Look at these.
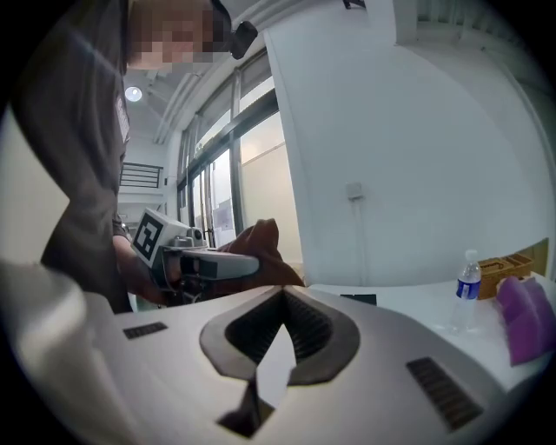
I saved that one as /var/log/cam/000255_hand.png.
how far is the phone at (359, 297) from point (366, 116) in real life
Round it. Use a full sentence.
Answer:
Point (366, 116) and the phone at (359, 297) are 3 ft apart.
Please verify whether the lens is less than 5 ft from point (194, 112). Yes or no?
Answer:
no
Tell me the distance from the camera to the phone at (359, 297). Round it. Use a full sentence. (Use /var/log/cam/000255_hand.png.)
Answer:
Measured from the camera, the phone at (359, 297) is 1 ft away.
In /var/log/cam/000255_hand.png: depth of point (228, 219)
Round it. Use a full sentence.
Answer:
The camera is separated from point (228, 219) by 6 ft.
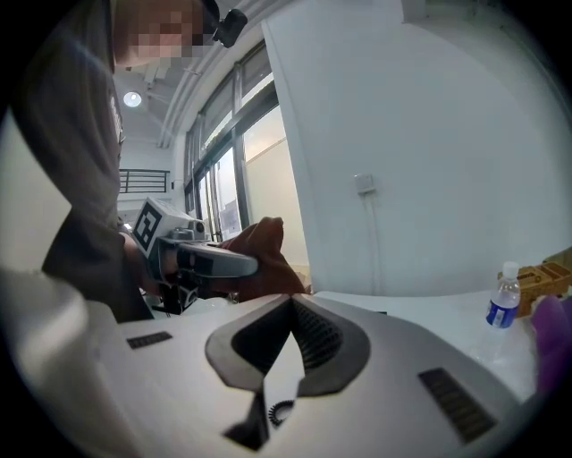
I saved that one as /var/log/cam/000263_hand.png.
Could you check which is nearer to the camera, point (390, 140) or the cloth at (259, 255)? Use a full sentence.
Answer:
Point (390, 140) and the cloth at (259, 255) differ in depth, and the closer of them is the cloth at (259, 255).
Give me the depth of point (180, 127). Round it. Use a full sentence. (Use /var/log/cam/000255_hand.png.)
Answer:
The camera sees point (180, 127) at a depth of 10 ft.
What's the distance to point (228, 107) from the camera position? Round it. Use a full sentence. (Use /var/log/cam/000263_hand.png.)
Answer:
Point (228, 107) sits 6 ft from the camera.
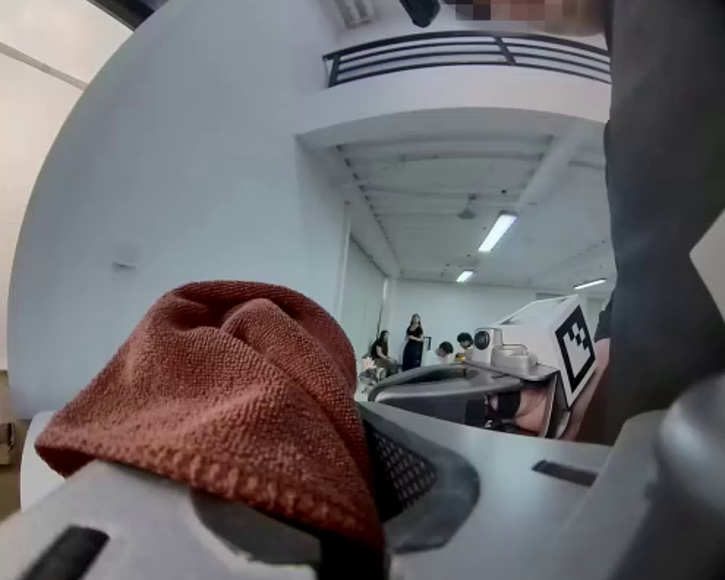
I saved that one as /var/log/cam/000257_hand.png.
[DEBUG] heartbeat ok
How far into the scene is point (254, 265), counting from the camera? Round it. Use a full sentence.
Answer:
The distance between the lens and point (254, 265) is 4 ft.
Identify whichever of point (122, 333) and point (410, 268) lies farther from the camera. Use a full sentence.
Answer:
Measured from the camera, the farther of point (122, 333) and point (410, 268) is point (410, 268).
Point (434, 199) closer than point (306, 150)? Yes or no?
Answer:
no
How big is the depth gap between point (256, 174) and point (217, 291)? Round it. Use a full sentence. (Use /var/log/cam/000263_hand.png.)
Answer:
Relative to the camera, point (256, 174) is deeper than point (217, 291) by 4 ft.
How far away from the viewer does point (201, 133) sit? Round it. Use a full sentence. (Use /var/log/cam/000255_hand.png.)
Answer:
The camera is separated from point (201, 133) by 8 ft.
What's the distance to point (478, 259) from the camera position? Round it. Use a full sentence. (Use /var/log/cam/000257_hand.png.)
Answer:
Along the camera's viewing axis, point (478, 259) is 12 ft out.
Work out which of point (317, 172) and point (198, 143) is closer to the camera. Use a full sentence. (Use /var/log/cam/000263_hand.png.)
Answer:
Depth-wise, of point (317, 172) and point (198, 143), the nearer is point (317, 172).
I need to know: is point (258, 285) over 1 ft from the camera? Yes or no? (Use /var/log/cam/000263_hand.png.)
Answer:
no
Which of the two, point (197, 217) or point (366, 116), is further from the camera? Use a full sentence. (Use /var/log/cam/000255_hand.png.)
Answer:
Comparing point (197, 217) with point (366, 116), the object at greater depth is point (197, 217).
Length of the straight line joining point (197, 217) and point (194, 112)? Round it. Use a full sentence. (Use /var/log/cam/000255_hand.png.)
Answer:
The Euclidean distance from point (197, 217) to point (194, 112) measures 10 ft.
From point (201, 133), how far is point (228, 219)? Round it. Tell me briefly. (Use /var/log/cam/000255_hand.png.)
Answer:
Straight-line distance, point (201, 133) to point (228, 219): 8 ft.
